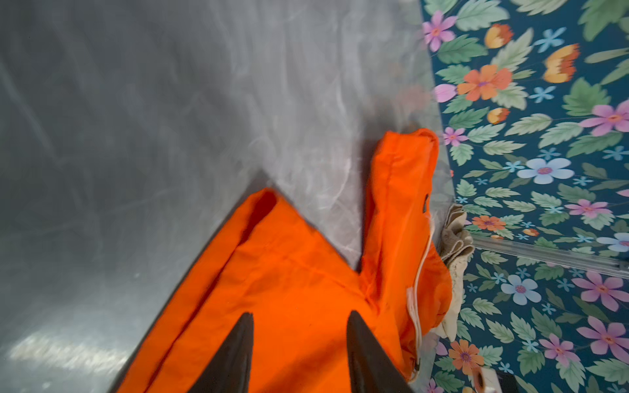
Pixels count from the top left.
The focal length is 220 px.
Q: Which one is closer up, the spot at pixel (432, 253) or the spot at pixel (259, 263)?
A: The spot at pixel (259, 263)
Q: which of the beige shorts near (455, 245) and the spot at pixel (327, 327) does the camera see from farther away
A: The beige shorts near (455, 245)
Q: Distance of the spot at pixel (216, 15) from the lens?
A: ~5.6 inches
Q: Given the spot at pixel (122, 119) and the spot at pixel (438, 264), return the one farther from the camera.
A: The spot at pixel (438, 264)
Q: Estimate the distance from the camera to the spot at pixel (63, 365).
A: ~4.2 inches
